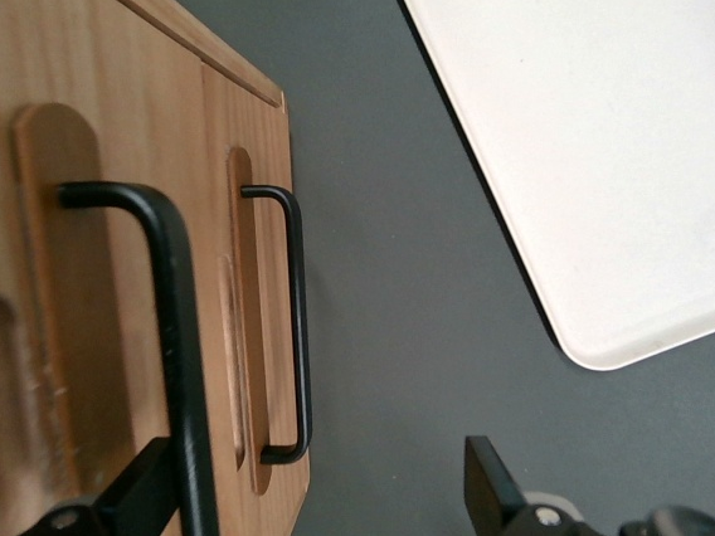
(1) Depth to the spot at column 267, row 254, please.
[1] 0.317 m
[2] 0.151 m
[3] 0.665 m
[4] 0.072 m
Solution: 1
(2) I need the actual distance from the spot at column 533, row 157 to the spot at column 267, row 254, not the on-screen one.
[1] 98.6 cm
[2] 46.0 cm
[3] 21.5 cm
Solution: 3
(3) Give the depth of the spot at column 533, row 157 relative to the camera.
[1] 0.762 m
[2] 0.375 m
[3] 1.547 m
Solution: 2
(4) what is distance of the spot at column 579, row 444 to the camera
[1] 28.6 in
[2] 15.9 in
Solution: 2
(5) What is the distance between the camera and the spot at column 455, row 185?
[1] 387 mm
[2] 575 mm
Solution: 1
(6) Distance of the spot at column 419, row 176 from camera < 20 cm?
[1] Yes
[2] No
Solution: 2
